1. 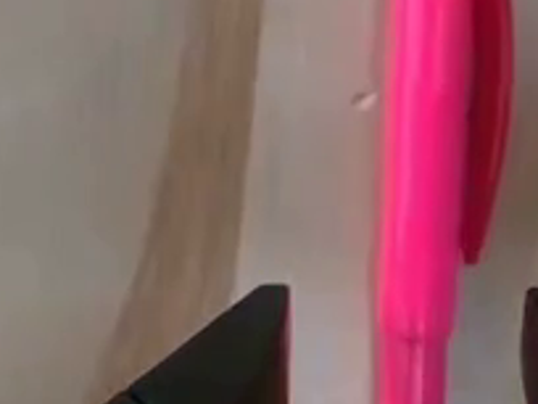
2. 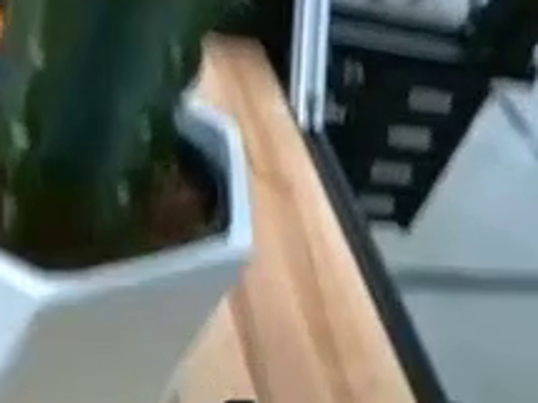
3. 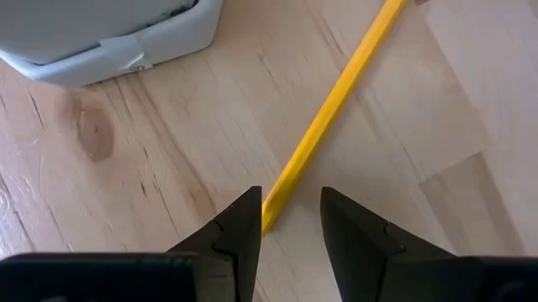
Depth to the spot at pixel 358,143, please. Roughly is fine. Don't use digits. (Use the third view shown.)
twelve centimetres
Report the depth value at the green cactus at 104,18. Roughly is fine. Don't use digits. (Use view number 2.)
twenty-three centimetres
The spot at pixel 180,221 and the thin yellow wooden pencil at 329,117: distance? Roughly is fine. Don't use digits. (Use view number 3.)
eight centimetres
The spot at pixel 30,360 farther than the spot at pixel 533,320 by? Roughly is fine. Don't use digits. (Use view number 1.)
three centimetres
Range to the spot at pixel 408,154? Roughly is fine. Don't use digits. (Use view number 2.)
eighty centimetres
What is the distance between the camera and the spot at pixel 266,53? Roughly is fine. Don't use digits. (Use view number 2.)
sixty-seven centimetres
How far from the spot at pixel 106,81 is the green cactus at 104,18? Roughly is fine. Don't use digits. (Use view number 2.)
two centimetres
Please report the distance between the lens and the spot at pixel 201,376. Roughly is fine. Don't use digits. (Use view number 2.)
forty-one centimetres
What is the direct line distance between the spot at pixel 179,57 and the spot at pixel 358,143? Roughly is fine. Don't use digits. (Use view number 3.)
nine centimetres
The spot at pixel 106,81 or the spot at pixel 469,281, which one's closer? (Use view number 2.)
the spot at pixel 106,81
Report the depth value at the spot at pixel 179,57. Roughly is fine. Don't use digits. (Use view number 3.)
twelve centimetres
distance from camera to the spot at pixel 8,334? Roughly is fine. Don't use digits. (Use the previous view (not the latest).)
twenty-five centimetres
